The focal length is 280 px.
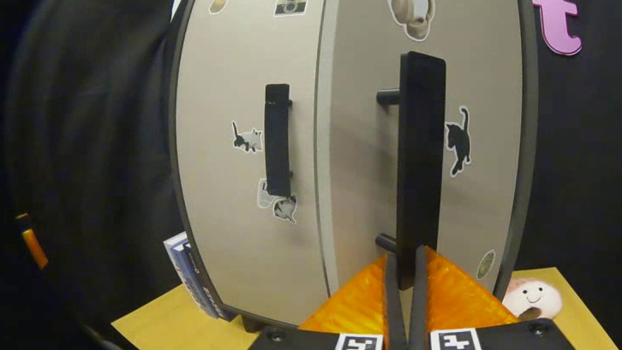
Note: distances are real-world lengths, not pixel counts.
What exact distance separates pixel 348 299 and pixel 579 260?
109.9 cm

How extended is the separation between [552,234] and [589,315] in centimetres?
38.5

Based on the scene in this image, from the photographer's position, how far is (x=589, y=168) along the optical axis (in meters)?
0.54

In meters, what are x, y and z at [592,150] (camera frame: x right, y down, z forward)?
(0.876, -0.057, 0.525)

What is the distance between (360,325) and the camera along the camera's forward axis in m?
0.08

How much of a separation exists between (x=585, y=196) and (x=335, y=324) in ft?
3.27

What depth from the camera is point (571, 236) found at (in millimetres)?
611

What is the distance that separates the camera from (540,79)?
569 mm

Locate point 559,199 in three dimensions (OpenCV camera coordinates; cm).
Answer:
(78.4, 12.8, 61.8)

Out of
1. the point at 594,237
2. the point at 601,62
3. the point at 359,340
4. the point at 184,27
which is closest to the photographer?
the point at 359,340

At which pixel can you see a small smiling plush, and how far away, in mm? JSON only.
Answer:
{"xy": [530, 297], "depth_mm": 455}

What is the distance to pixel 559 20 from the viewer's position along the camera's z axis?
1.540ft

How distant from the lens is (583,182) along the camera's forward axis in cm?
56.2

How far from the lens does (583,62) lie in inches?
18.61

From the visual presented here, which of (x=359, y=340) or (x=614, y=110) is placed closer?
(x=359, y=340)

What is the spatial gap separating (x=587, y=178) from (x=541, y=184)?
0.595 ft

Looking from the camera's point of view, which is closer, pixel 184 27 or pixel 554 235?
pixel 184 27

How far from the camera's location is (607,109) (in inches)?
18.28
